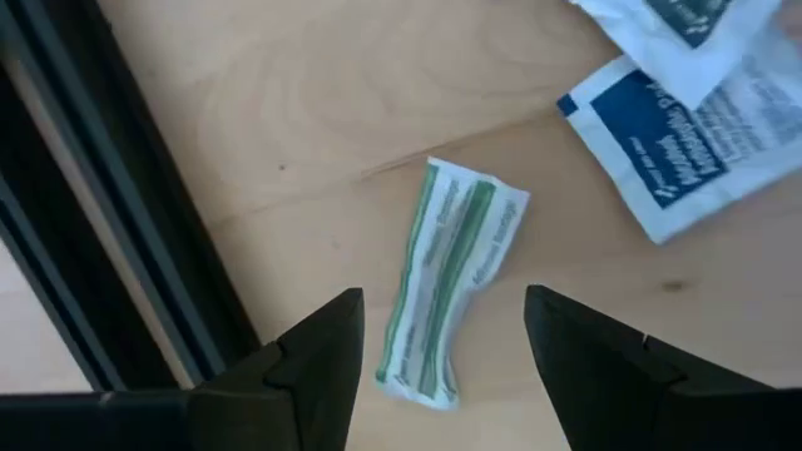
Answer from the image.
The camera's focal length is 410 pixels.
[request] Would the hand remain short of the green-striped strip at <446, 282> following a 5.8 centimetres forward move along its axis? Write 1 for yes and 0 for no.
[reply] 0
